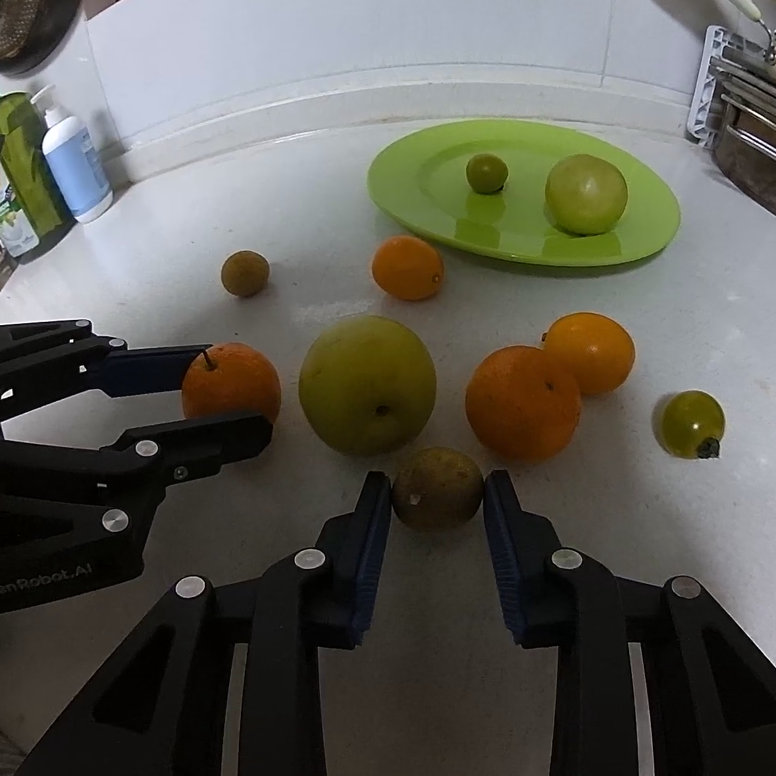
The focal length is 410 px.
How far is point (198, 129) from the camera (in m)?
0.34
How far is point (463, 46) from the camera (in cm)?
32.1
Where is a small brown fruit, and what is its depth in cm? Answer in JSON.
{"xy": [438, 497], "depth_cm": 10.9}
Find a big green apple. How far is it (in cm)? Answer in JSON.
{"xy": [367, 385], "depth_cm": 12.1}
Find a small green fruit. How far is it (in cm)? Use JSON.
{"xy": [488, 173], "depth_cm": 24.0}
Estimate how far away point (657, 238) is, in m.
0.21
